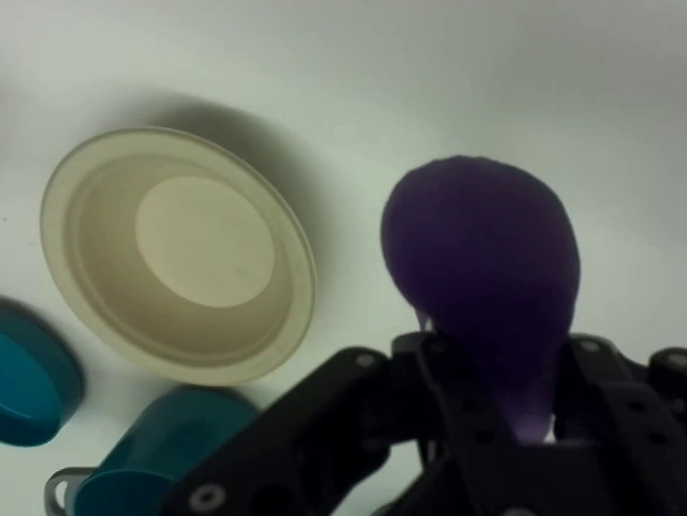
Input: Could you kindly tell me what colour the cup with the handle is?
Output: Teal.
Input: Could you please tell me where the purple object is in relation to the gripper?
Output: The purple object is held between the gripper's fingers.
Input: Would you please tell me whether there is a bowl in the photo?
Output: Yes, there is.
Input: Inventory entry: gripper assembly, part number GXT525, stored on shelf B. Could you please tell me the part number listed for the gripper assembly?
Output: The part number listed for the gripper assembly is GXT525.
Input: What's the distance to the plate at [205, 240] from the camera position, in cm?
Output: approximately 32 centimetres
